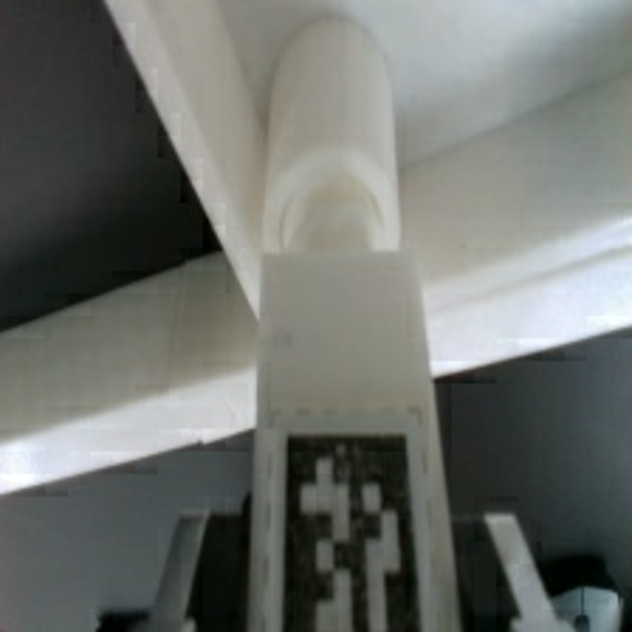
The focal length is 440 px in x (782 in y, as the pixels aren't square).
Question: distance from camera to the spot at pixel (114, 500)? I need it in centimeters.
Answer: Depth: 26.1 cm.

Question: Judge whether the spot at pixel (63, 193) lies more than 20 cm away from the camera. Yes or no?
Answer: No

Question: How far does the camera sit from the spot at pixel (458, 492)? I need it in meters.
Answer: It's 0.254 m away.

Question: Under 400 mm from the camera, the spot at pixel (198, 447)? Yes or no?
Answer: Yes

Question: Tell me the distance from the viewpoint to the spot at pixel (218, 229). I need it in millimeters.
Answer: Roughly 109 mm.

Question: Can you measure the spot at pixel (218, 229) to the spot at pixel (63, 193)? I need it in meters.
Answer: About 0.066 m apart.

